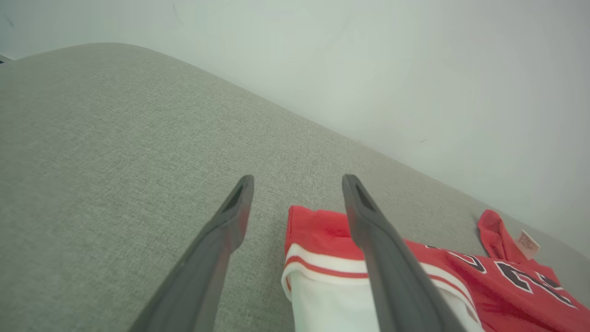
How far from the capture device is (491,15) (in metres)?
0.345

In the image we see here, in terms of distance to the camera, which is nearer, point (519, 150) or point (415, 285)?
point (415, 285)

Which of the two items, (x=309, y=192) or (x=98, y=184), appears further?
(x=309, y=192)

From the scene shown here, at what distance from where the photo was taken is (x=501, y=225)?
0.955 feet

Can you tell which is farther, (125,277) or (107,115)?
(107,115)

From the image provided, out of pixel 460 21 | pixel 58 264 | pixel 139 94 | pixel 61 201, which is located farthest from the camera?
pixel 460 21

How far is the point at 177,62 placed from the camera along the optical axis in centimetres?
34.2

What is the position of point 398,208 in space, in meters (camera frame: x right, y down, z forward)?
(0.120, 0.039, 0.260)

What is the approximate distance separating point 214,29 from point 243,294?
48.7cm

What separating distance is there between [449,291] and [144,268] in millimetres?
203

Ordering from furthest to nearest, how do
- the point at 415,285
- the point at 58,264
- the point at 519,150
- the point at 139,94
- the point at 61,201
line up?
the point at 519,150
the point at 139,94
the point at 61,201
the point at 58,264
the point at 415,285

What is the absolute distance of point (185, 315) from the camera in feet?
0.174

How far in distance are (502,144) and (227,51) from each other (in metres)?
0.621

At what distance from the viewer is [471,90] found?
416 millimetres

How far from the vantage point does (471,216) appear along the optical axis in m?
0.327

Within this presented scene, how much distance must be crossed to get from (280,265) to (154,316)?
0.119m

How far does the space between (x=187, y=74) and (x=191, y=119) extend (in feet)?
0.396

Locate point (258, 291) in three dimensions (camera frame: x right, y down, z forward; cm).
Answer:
(-2.5, 7.7, 14.4)

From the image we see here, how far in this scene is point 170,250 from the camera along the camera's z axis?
5.61 inches

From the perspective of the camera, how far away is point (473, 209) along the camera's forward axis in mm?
351

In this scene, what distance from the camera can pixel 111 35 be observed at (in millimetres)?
470

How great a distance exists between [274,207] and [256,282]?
0.064 m

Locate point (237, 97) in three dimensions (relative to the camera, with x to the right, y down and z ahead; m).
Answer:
(-0.083, -0.111, 0.312)
